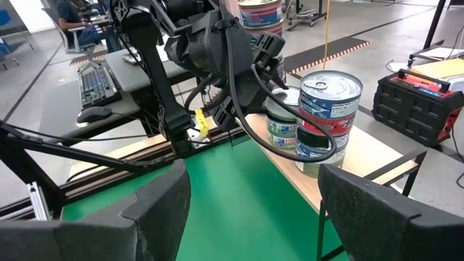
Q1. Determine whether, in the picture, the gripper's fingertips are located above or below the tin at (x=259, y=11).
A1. Below.

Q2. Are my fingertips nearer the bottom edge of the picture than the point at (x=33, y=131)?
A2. Yes.

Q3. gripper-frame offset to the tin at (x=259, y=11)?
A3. 34 millimetres right; 113 millimetres up; 391 millimetres forward.

